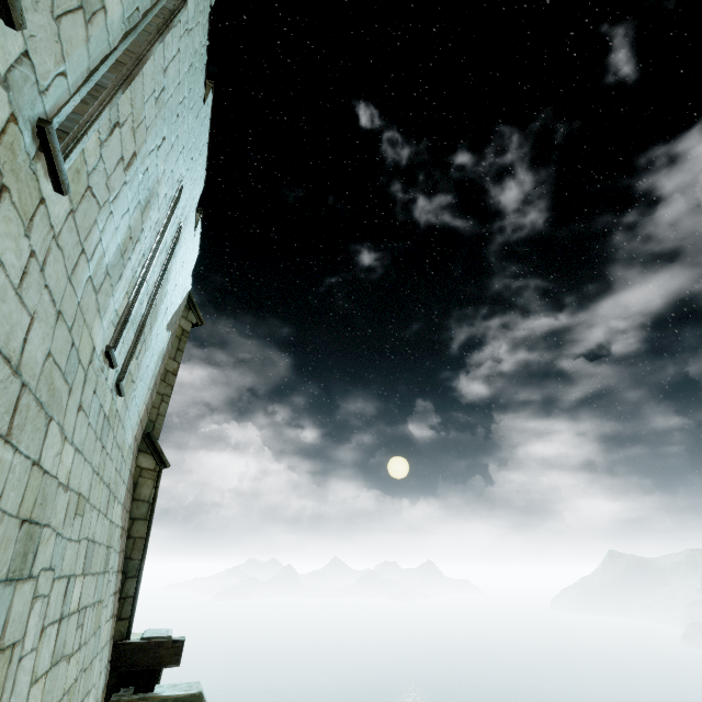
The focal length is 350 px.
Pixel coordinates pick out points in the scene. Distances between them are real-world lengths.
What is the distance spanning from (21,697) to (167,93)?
5986 mm

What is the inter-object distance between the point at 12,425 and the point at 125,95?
9.79 ft

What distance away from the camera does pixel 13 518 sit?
222 centimetres

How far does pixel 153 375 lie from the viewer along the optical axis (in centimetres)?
788

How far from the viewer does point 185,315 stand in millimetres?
10406

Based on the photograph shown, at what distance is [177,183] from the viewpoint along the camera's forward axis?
19.4 ft

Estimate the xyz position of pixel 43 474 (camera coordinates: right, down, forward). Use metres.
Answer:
(-2.31, 0.92, 2.63)

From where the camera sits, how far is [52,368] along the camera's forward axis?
8.66 ft

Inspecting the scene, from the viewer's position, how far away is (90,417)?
3848mm

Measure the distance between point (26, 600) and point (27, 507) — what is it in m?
0.74

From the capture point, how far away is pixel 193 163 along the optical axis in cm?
691

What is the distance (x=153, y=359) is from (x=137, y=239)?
3613 millimetres

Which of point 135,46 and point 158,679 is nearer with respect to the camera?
point 135,46

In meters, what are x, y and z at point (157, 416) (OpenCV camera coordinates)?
(-4.85, 1.63, 8.79)

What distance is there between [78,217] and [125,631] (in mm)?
8354

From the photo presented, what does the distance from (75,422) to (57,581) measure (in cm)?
142

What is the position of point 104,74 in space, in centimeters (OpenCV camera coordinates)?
(-209, -235, 297)

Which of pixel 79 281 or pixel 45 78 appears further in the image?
pixel 79 281

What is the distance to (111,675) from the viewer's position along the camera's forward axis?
6742 mm

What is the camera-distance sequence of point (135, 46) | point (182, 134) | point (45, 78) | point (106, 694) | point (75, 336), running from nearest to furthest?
point (45, 78)
point (75, 336)
point (135, 46)
point (182, 134)
point (106, 694)

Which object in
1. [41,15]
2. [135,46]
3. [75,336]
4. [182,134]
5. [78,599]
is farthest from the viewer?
[182,134]

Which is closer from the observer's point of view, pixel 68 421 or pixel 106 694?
pixel 68 421

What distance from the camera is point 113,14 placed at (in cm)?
267
